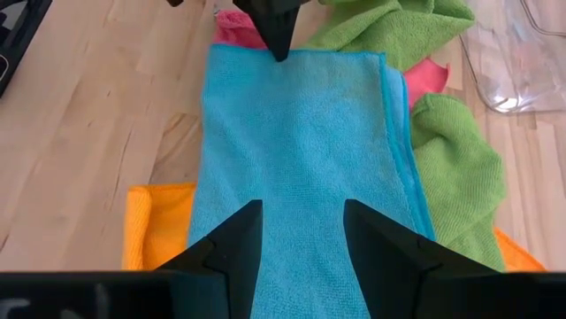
Query: How far forward must the end effector still travel before its fingertips draw even with the sky-blue microfiber towel located at column 307, row 145?
Result: Approx. 5.8 inches
Query: Which way to the pink towel located at column 236, row 34 from the tool tip, left or right?
Result: Left
Query: What's the z-distance of the pink towel located at column 236, row 34 from the camera?
Result: Approx. 12.1 inches
Query: So if I just push forward from here, do I pass within 0.4 inches of the sky-blue microfiber towel located at column 307, row 145? True or false?
Result: False
